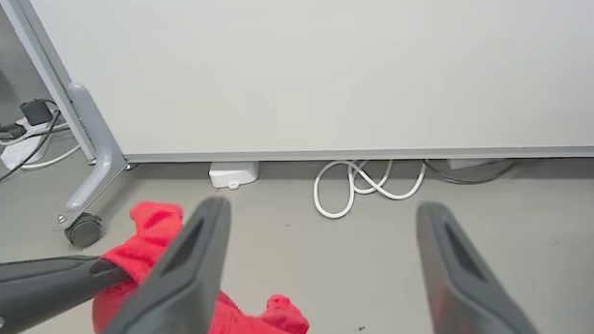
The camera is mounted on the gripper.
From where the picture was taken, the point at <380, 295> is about 65.2 centimetres away.
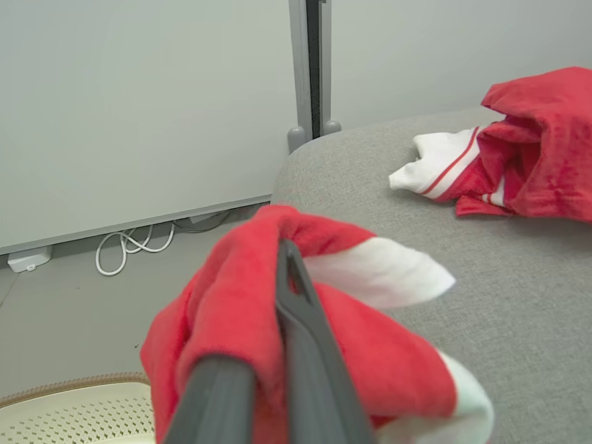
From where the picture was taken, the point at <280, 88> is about 70.7 centimetres away.
